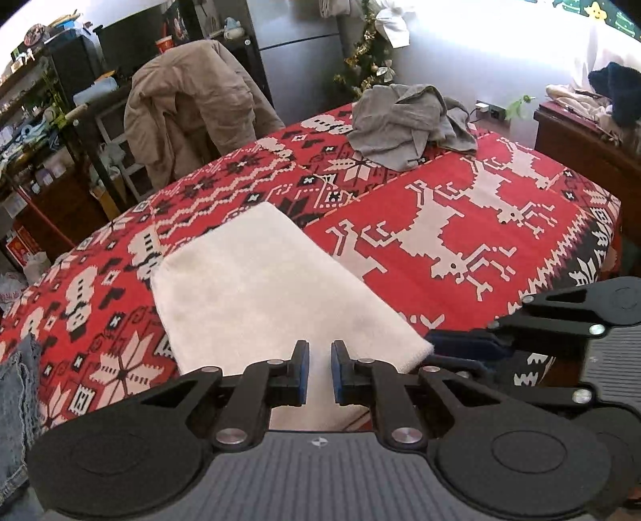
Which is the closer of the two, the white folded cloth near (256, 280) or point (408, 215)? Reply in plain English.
Should be the white folded cloth near (256, 280).
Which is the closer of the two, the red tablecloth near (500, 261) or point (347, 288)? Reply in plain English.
Should be point (347, 288).
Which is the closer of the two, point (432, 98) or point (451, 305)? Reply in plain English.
Should be point (451, 305).
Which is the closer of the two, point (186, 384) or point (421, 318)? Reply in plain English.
Should be point (186, 384).
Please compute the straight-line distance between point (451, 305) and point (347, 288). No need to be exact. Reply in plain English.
Approximately 91 mm.
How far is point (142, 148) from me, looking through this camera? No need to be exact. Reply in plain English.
The depth is 862 mm.
